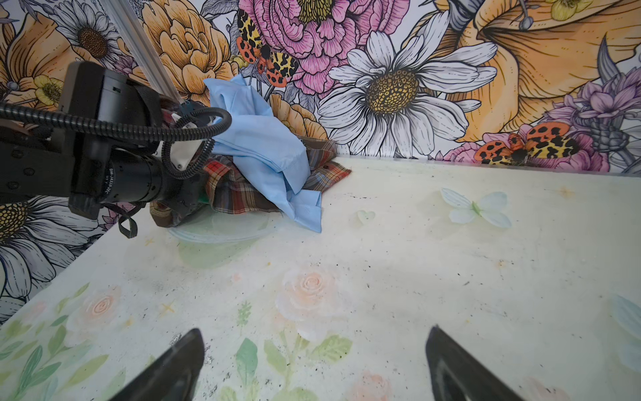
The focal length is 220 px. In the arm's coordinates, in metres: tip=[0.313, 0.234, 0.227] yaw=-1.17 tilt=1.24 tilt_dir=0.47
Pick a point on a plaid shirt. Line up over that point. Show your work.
Plaid shirt: at (234, 196)
Where the gripper would land: below the picture
Offset right in the picture ≈ -0.185 m
Offset up in the picture ≈ 0.296 m
Picture right, in the arm's axes = (cos(yaw), sin(yaw)) = (cos(-1.17), sin(-1.17)) = (0.390, -0.921)
Picture up, in the arm's axes = (-sin(yaw), cos(yaw)) = (0.921, 0.390)
Move = offset right × picture right + offset up × picture up = -0.185 × (0.390, -0.921) + 0.296 × (0.921, 0.390) = (0.200, 0.286) m
New position = tip + move = (0.313, 0.234) + (0.200, 0.286) = (0.513, 0.520) m
Length of the move = √(0.200² + 0.286²) = 0.349 m
Lined up to begin with (within 0.02 m)? 0.349 ≥ 0.02, so no
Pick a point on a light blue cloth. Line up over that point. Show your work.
Light blue cloth: at (268, 152)
Where the gripper would land: below the picture
Offset right in the picture ≈ -0.110 m
Offset up in the picture ≈ 0.351 m
Picture right, in the arm's axes = (cos(yaw), sin(yaw)) = (cos(-1.17), sin(-1.17)) = (0.390, -0.921)
Picture up, in the arm's axes = (-sin(yaw), cos(yaw)) = (0.921, 0.390)
Move = offset right × picture right + offset up × picture up = -0.110 × (0.390, -0.921) + 0.351 × (0.921, 0.390) = (0.280, 0.238) m
New position = tip + move = (0.313, 0.234) + (0.280, 0.238) = (0.593, 0.472) m
Length of the move = √(0.280² + 0.238²) = 0.367 m
Lined up to begin with (within 0.02 m)? 0.367 ≥ 0.02, so no
